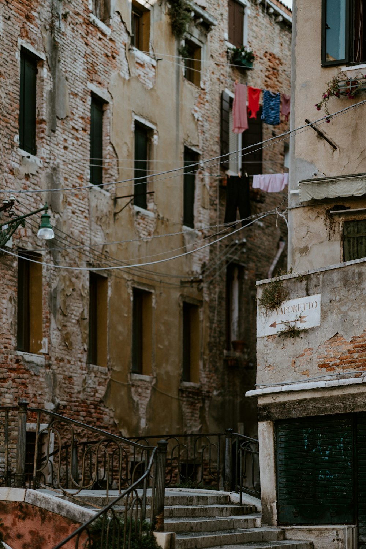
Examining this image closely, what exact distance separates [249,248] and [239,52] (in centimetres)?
524

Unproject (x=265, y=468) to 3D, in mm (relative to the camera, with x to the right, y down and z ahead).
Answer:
(1204, 2811, 14398)

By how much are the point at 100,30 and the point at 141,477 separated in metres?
12.7

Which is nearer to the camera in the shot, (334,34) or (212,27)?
(334,34)

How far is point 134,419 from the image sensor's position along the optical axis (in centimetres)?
2114

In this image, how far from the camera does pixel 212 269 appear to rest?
80.2 feet

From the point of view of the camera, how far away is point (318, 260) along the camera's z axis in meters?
15.8

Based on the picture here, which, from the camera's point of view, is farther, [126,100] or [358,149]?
[126,100]

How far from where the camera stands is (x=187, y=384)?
23.2m

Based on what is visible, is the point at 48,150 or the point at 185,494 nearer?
the point at 185,494

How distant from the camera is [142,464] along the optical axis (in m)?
20.6

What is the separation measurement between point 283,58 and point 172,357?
1042 centimetres

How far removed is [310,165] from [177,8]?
954 centimetres

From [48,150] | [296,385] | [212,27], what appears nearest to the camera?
[296,385]

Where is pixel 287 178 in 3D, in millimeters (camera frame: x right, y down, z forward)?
(2333, -2125, 22062)

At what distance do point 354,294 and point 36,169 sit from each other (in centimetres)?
755

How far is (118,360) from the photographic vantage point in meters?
20.8

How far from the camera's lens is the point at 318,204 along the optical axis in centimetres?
1595

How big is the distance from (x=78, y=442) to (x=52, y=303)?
10.4 ft

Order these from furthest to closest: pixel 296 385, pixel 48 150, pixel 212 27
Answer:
pixel 212 27 → pixel 48 150 → pixel 296 385

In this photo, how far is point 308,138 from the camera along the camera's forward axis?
1609 centimetres

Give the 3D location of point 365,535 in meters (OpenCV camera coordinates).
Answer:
(2.43, 3.49, 13.23)

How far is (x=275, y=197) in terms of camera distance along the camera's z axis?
89.8 ft
